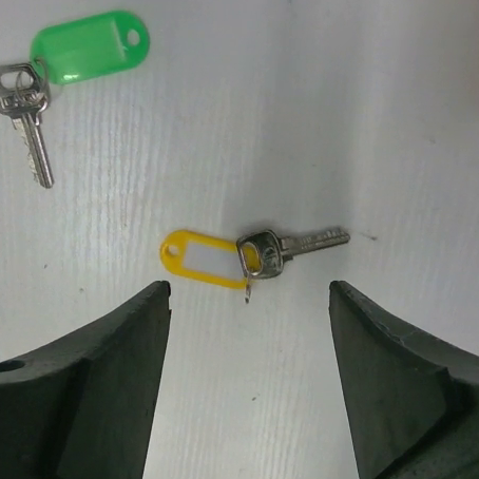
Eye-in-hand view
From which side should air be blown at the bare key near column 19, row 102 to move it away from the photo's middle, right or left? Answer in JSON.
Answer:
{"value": "right"}
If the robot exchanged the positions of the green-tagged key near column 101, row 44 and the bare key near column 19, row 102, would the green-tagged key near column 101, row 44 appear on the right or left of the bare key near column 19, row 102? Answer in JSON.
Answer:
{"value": "left"}
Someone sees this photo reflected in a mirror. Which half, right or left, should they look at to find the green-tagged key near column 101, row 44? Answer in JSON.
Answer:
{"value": "right"}
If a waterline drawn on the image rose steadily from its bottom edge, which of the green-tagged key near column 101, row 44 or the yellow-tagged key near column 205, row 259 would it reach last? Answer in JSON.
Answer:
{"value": "the green-tagged key"}
